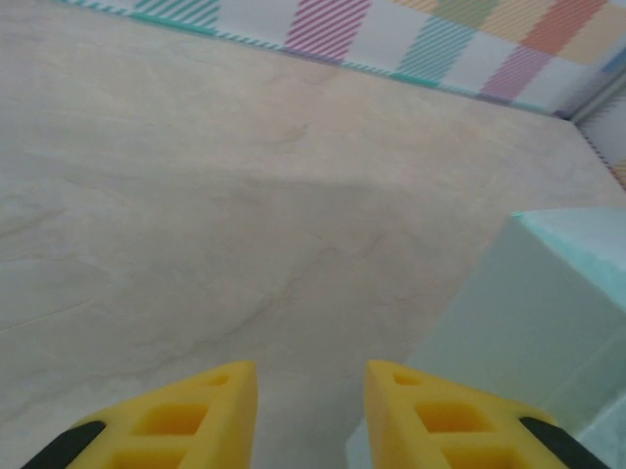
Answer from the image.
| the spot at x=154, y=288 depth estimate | 25.1cm |
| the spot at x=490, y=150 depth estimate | 52.5cm |
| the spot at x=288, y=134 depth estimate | 38.4cm |
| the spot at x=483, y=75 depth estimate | 60.9cm |
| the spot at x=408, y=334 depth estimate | 30.8cm |
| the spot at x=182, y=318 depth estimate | 24.8cm |
